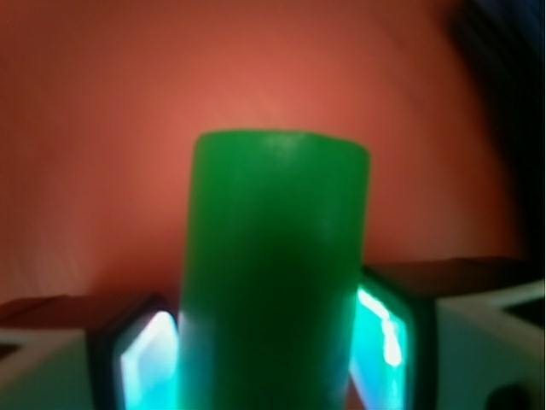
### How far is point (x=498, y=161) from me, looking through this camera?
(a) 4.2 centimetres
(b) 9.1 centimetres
b

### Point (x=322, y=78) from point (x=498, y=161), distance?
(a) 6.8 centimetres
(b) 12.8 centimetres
a

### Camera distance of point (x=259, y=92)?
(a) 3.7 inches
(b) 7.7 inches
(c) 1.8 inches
a

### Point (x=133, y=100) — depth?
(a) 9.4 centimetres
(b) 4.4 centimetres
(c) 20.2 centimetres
a

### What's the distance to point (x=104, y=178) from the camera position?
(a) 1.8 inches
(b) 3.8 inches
b

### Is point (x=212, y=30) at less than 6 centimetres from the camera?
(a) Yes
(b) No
b

